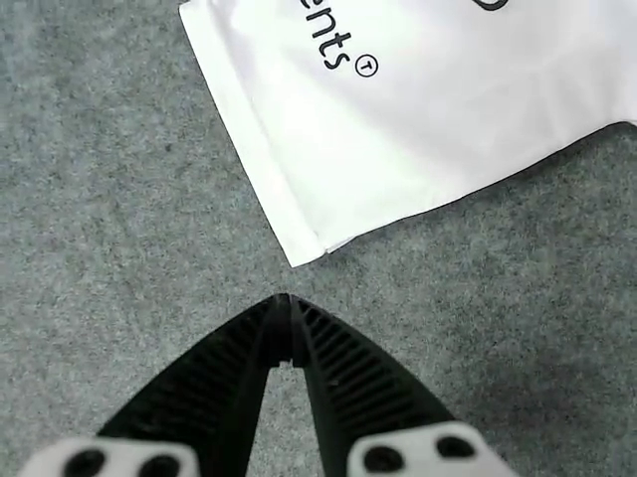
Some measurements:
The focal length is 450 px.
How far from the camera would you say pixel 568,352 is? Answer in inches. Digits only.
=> 9.5
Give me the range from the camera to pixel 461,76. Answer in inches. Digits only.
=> 9.1
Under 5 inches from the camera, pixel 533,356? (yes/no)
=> No.
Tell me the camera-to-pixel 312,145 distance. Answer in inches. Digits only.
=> 9.4
